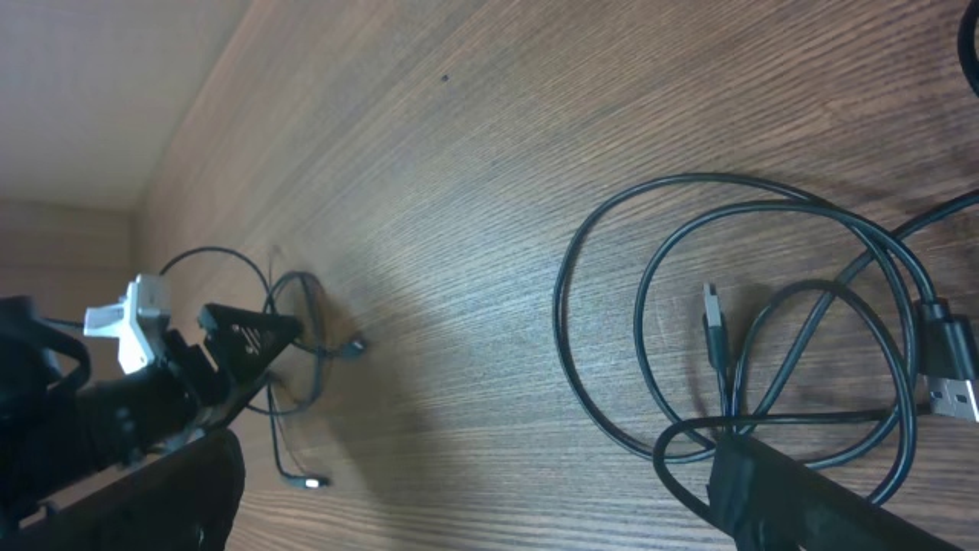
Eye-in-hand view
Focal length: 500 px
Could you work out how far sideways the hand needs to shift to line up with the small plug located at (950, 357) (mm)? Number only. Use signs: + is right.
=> 130
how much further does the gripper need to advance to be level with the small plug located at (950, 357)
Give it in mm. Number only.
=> 44
